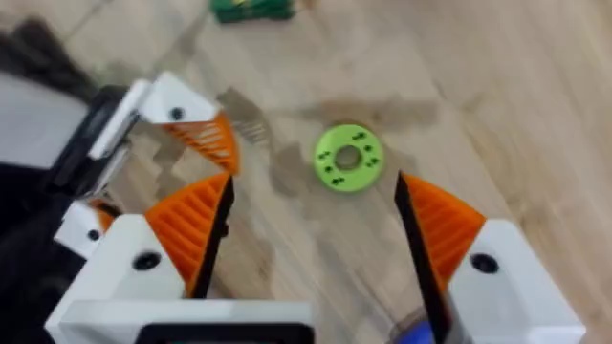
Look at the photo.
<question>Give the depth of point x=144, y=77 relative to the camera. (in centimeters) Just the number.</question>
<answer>47</answer>
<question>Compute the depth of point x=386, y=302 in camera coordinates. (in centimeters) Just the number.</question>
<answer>53</answer>
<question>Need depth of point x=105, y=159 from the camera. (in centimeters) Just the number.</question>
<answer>31</answer>
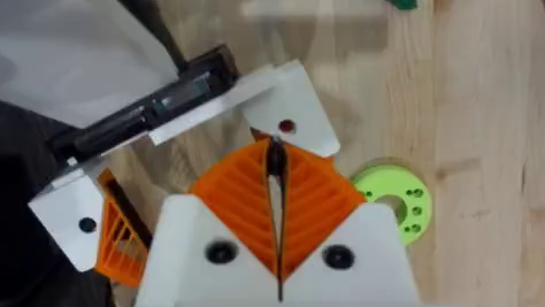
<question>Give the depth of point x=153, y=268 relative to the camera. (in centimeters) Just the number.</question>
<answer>11</answer>
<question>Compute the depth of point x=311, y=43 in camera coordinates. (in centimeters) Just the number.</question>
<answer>40</answer>
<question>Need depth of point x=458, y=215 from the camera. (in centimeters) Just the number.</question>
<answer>46</answer>
